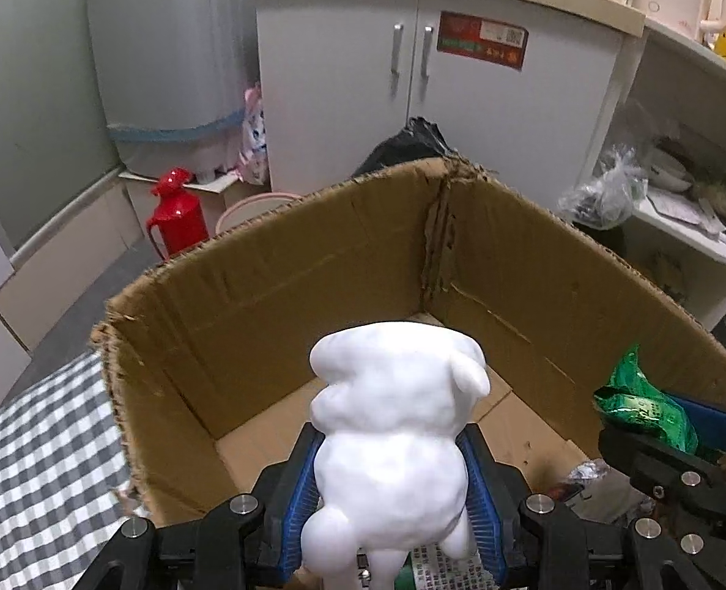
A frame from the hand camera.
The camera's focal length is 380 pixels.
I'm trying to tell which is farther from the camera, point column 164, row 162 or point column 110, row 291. Point column 110, row 291
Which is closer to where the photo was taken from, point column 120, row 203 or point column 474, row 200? Point column 474, row 200
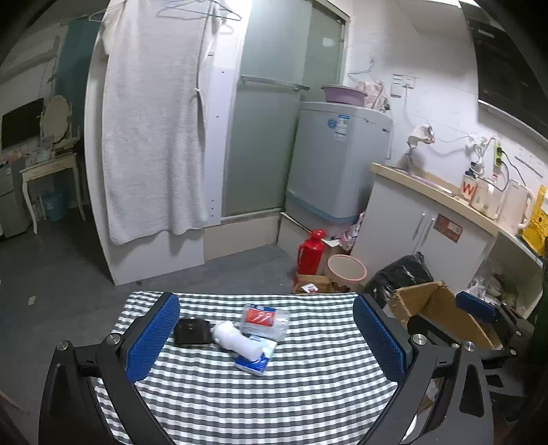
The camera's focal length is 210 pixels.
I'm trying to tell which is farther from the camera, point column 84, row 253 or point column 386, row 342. Point column 84, row 253
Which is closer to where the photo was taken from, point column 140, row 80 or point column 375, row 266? Point column 140, row 80
